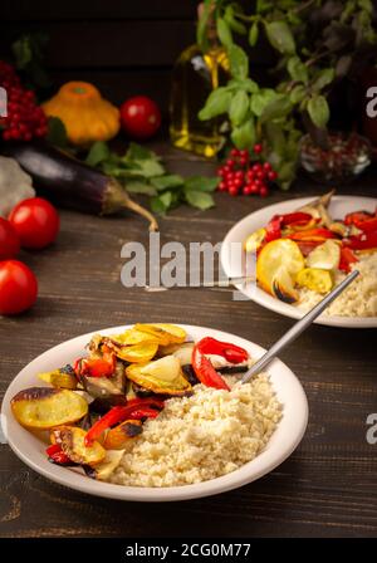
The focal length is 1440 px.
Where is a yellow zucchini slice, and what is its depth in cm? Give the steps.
Location: (48, 407)
Endpoints: (11, 407), (87, 407)
Apparent size = 87 - 11 = 76 px
Actual size ≈ 6.2 cm
Depth = focal length · actual size / apparent size = 1440 · 6.2 / 76 = 117.5 cm
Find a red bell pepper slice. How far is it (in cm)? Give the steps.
Location: (121, 416)
Endpoints: (84, 439), (161, 400)
Apparent size = √((161 - 84)² + (439 - 400)²) = 86 px
Actual size ≈ 7.1 cm
Depth = focal length · actual size / apparent size = 1440 · 7.1 / 86 = 118.9 cm
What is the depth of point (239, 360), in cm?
125.7
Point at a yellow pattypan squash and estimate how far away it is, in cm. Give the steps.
Location: (83, 113)
Endpoints: (55, 94), (116, 133)
Apparent size = √((116 - 55)² + (133 - 94)²) = 72 px
Actual size ≈ 9.2 cm
Depth = focal length · actual size / apparent size = 1440 · 9.2 / 72 = 184.0 cm
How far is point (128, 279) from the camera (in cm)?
151.2
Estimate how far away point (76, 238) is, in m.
1.615
